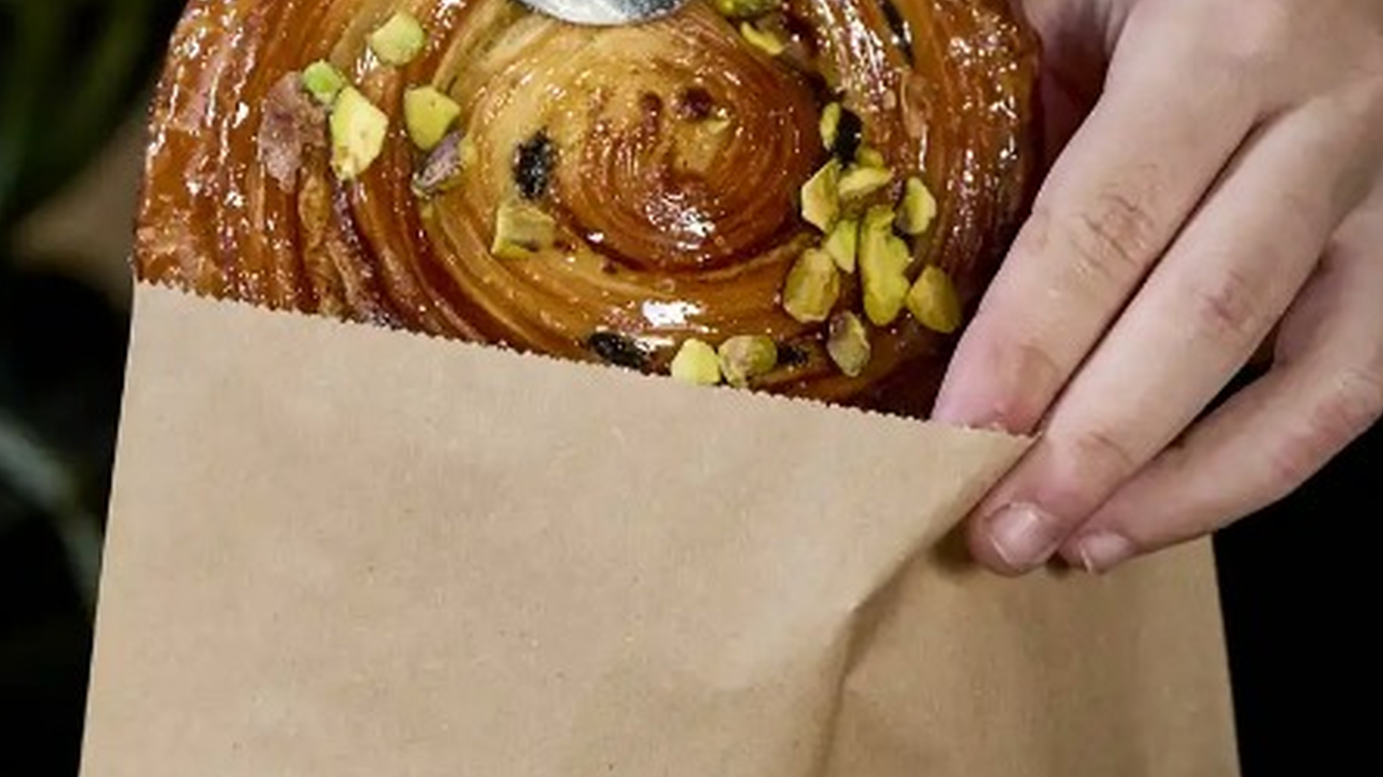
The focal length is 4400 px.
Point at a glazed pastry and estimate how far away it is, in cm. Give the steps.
Position in the image: (607, 138)
Opposite edges: (160, 101), (1030, 113)
Size in the image = √((1030 − 160)² + (113 − 101)²) = 870 px
True size ≈ 12.9 cm
Distance from the camera = focal length × true size / size in the image = 4400 × 12.9 / 870 = 65.2 cm
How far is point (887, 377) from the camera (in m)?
0.65
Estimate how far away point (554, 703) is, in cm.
59.9
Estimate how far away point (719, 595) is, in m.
0.60
